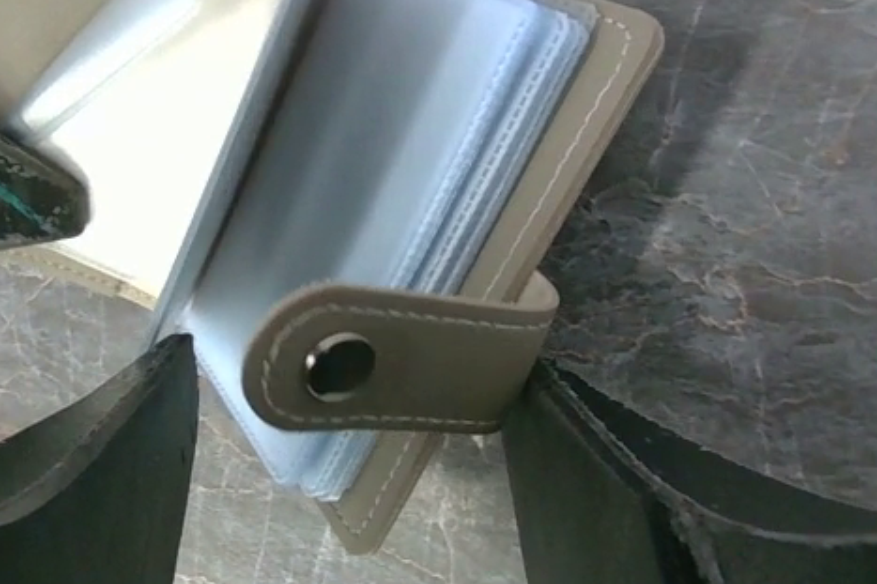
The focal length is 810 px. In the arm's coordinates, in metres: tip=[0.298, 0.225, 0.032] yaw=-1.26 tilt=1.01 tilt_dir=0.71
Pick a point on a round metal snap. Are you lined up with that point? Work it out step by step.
Round metal snap: pixel (340, 363)
Going straight down, the gripper lands at: (410, 339)
Error right in the image ≈ 0.023 m (measured parallel to the ground, though from here the point appears left of the landing spot)
Error up in the image ≈ 0.003 m
Image right, in the arm's axes = (cos(yaw), sin(yaw)) = (cos(-1.26), sin(-1.26)) = (0.306, -0.952)
Image up, in the arm's axes = (-sin(yaw), cos(yaw)) = (0.952, 0.306)
Move = error right * image right + error up * image up = 0.023 * (0.306, -0.952) + 0.003 * (0.952, 0.306) = (0.010, -0.021) m
New position = tip + move = (0.298, 0.225) + (0.010, -0.021) = (0.308, 0.204) m
Length of the move = sqrt(0.010^2 + (-0.021)^2) = 0.023 m
Lined up (within 0.02 m)? 0.023 >= 0.02, so no
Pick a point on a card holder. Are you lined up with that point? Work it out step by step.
Card holder: pixel (429, 320)
Going straight down, the gripper lands at: (410, 339)
Error right in the image ≈ 0.031 m
Error up in the image ≈ 0.008 m
Image right, in the arm's axes = (cos(yaw), sin(yaw)) = (cos(-1.26), sin(-1.26)) = (0.306, -0.952)
Image up, in the arm's axes = (-sin(yaw), cos(yaw)) = (0.952, 0.306)
Move = error right * image right + error up * image up = 0.031 * (0.306, -0.952) + 0.008 * (0.952, 0.306) = (0.017, -0.027) m
New position = tip + move = (0.298, 0.225) + (0.017, -0.027) = (0.315, 0.198) m
Length of the move = sqrt(0.017^2 + (-0.027)^2) = 0.032 m
Lined up (within 0.02 m)? 0.032 >= 0.02, so no
